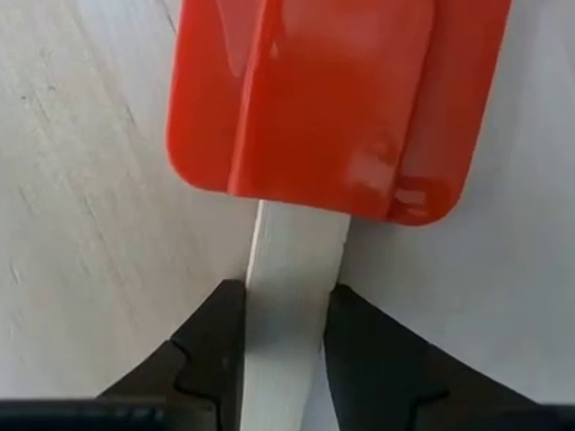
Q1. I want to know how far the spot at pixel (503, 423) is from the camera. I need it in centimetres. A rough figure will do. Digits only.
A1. 5

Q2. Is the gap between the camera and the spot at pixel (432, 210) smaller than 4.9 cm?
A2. nope

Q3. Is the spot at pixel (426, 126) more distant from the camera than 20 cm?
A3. nope

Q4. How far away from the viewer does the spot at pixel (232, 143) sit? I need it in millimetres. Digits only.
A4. 79

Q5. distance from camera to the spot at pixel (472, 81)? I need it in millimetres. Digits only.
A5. 80

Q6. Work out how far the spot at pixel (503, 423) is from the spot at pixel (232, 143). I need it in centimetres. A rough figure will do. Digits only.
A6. 5

